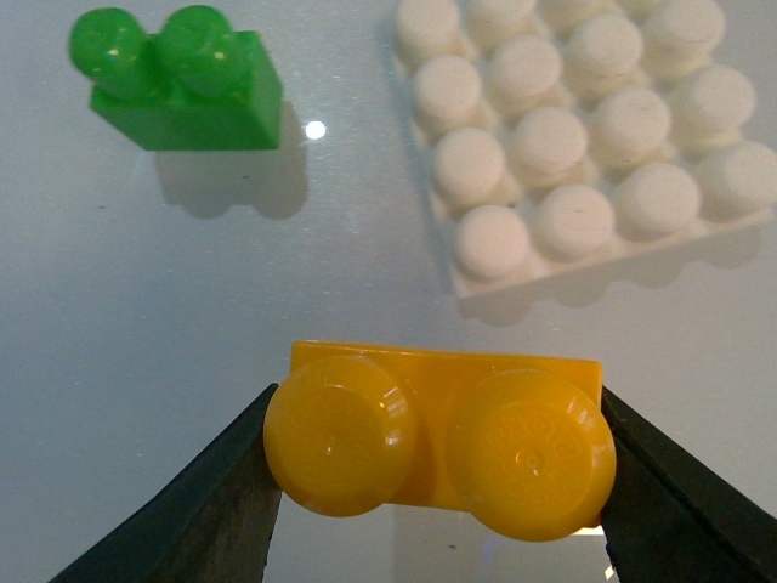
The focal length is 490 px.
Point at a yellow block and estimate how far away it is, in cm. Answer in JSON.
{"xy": [443, 443], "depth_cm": 8.8}
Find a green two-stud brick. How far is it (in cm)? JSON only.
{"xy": [183, 79], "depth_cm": 16.4}
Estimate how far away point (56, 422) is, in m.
0.200
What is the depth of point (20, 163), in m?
0.220
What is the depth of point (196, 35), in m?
0.158
